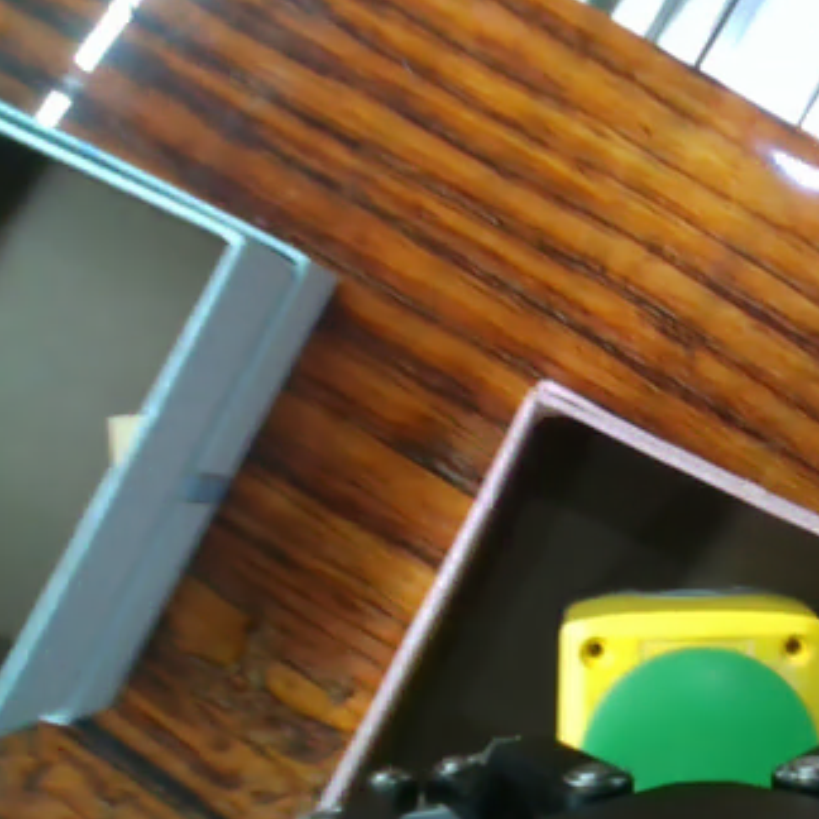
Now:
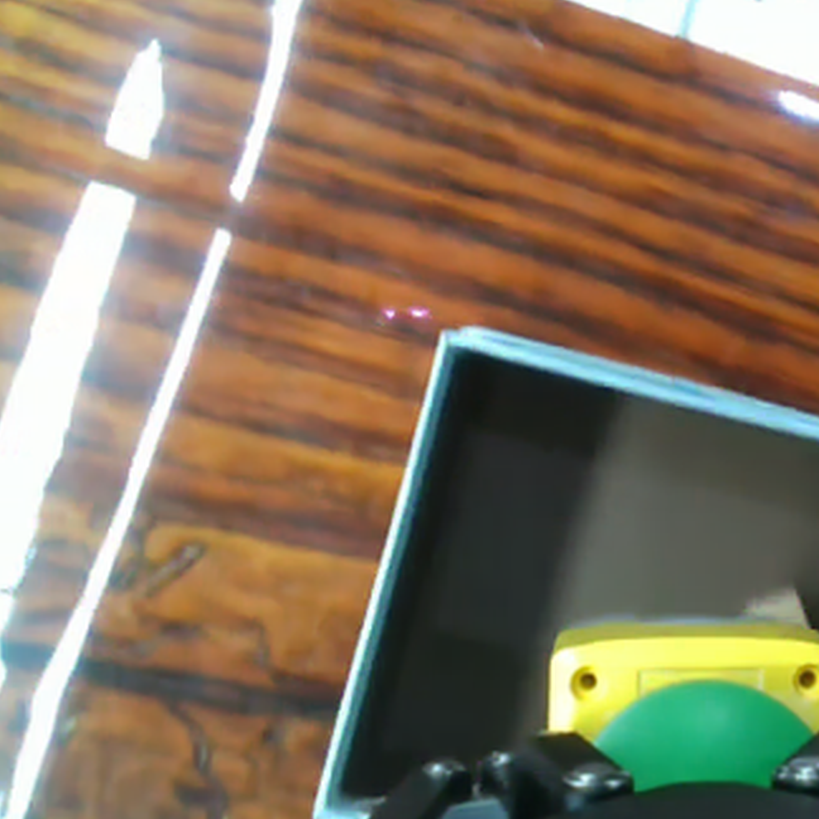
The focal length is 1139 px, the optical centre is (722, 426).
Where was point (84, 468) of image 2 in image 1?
out of view
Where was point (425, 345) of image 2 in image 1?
out of view
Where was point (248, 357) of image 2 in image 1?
out of view
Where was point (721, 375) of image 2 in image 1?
[186, 170]
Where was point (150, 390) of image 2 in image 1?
out of view
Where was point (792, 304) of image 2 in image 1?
[285, 110]
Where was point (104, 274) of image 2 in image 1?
out of view
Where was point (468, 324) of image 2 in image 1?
out of view
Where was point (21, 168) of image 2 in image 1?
out of view
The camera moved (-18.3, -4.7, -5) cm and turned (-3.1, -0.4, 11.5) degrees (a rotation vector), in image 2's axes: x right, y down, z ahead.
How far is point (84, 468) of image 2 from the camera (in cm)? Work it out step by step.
Match in image 1: out of view, so can't triangulate
Depth by eye: about 40.4 cm
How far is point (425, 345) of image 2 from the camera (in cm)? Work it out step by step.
Match in image 1: out of view, so can't triangulate
Depth by eye: about 40.9 cm
